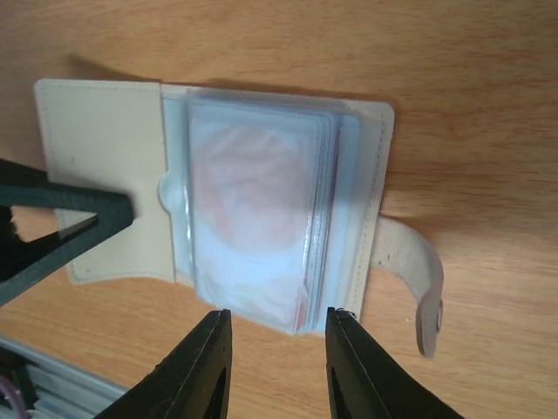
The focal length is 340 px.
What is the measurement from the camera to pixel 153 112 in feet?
0.503

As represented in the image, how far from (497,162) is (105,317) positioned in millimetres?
245

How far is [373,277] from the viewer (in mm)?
141

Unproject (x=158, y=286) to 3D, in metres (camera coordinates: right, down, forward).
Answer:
(-0.069, 0.046, 0.199)

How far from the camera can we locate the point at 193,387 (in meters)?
0.061

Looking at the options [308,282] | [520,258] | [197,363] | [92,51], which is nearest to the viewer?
[197,363]

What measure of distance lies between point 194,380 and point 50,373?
326mm

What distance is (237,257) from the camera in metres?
0.149

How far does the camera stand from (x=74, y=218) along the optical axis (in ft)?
0.546

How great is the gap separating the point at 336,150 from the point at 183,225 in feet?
0.287

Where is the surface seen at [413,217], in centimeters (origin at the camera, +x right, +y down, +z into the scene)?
(5.0, 0.4, 12.6)

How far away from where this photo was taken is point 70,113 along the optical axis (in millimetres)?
155

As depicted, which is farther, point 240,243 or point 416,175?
point 240,243

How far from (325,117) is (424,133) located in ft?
0.110

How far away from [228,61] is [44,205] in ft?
0.341

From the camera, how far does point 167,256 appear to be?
18.4 centimetres

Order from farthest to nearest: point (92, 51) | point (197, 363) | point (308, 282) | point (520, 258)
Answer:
point (92, 51) > point (308, 282) > point (520, 258) > point (197, 363)

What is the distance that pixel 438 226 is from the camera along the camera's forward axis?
0.123m

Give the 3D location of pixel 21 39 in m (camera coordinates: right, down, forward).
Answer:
(-0.133, -0.087, 0.177)

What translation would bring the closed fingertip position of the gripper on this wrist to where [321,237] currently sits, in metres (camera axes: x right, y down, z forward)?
(0.017, -0.022, 0.038)

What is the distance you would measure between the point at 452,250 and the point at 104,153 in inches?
6.16

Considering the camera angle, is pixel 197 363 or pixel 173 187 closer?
pixel 197 363

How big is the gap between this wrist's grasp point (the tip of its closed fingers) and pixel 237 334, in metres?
0.100

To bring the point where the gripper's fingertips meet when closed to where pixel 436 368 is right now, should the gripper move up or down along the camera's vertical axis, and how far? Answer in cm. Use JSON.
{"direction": "down", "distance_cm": 3.4}

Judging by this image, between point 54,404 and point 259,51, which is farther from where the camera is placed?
point 54,404

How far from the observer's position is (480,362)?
0.134 meters

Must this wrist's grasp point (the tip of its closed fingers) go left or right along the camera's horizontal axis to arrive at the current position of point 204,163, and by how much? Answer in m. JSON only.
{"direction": "left", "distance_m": 0.030}
